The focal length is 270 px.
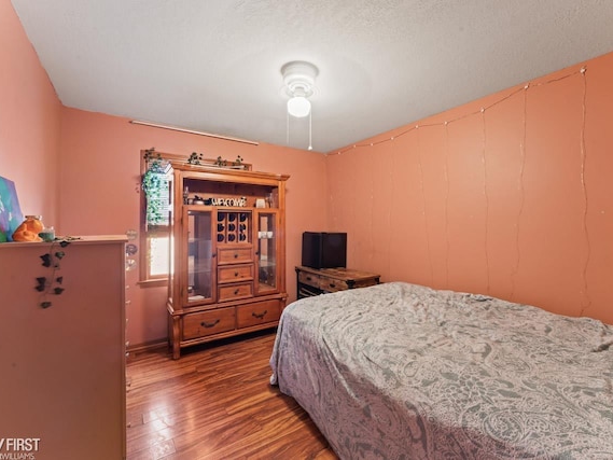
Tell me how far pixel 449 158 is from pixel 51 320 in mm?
2843

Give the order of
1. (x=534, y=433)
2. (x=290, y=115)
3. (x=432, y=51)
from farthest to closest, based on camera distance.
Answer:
(x=290, y=115) > (x=432, y=51) > (x=534, y=433)

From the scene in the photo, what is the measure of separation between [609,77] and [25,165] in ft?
11.6

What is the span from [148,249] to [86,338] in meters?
1.92

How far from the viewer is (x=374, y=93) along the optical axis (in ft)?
7.08

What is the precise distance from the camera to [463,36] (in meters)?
1.47

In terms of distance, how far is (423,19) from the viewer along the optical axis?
1368mm

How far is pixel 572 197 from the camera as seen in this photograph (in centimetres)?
171

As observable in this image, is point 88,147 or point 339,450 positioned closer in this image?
point 339,450

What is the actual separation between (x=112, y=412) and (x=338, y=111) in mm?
2564

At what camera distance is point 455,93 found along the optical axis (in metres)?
2.11

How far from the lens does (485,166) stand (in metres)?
2.16

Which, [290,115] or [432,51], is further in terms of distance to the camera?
[290,115]

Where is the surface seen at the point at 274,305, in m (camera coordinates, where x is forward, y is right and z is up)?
(3.11, -0.36, -0.86)

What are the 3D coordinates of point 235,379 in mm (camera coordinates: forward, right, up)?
(2230, -568, -1220)

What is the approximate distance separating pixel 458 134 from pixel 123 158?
10.5 ft

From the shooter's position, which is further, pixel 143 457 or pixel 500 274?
pixel 500 274

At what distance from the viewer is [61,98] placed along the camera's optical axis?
7.86 ft

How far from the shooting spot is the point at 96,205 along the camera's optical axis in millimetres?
2687

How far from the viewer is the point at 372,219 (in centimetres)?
322

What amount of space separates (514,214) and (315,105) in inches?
73.6

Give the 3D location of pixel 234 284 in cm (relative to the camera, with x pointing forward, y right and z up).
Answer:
(288, -75, -58)

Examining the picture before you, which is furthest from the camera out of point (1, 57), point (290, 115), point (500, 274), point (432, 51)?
point (290, 115)
